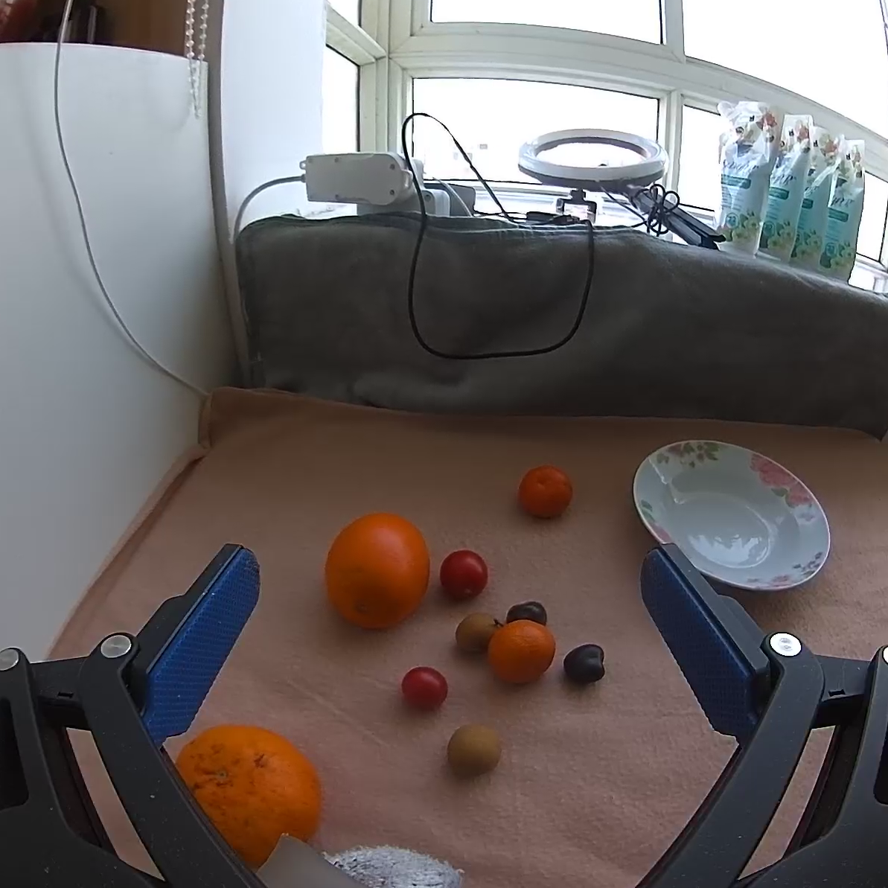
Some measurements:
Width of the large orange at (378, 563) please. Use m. About 0.061 m, judging by the image.
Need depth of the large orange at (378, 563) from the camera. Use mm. The depth is 243 mm.
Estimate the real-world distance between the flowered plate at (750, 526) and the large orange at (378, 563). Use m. About 0.302 m, straight-line.
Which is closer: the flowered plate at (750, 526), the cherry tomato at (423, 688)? the cherry tomato
